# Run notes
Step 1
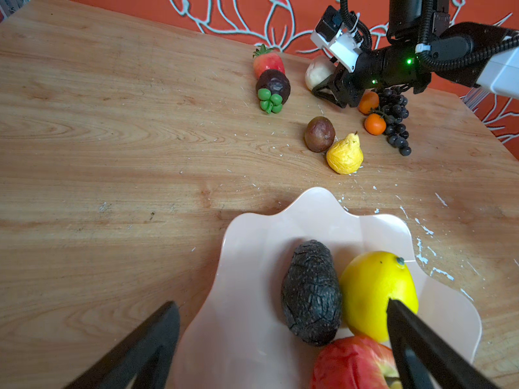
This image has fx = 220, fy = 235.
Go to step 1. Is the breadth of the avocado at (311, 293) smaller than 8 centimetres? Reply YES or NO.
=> YES
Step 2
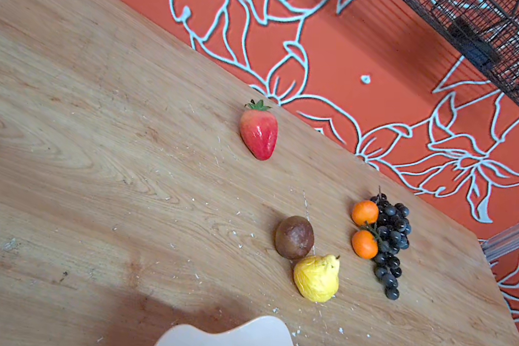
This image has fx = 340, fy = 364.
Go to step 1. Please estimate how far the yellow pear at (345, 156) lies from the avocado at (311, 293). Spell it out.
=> twenty-one centimetres
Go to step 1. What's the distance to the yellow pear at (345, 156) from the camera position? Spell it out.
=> thirty-three centimetres
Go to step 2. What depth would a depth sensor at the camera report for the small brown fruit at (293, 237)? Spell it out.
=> forty-two centimetres
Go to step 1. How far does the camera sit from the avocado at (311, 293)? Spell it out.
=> eighteen centimetres
